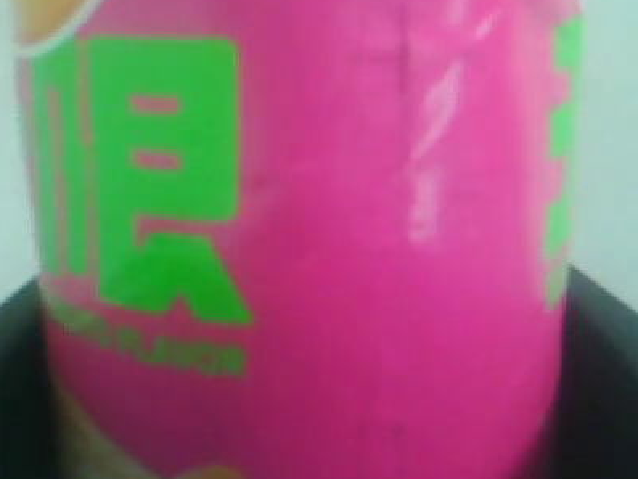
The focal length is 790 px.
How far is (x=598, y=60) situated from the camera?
21.3 centimetres

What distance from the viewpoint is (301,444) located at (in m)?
0.079

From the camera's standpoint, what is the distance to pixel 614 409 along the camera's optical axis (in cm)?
9.1

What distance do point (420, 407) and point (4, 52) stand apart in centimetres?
16.5

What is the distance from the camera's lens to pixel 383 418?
8.0cm

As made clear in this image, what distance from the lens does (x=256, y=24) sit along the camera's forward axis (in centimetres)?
6.9

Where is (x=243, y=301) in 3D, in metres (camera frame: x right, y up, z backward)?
(-0.007, -0.006, -0.076)

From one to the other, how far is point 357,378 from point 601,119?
16.4 centimetres

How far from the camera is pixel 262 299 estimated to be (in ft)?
0.249

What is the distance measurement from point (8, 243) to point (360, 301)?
16.0 centimetres

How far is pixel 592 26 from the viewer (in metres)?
0.210

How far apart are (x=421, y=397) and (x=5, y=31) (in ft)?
0.545

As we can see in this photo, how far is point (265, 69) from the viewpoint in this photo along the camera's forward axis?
70mm

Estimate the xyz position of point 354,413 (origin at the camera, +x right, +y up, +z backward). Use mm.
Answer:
(3, -17, -80)

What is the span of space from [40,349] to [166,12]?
0.051m

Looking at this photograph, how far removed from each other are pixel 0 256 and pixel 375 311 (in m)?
0.162

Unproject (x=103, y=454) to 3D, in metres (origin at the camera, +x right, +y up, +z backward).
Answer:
(-0.023, -0.023, -0.088)

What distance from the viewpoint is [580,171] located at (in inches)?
8.66
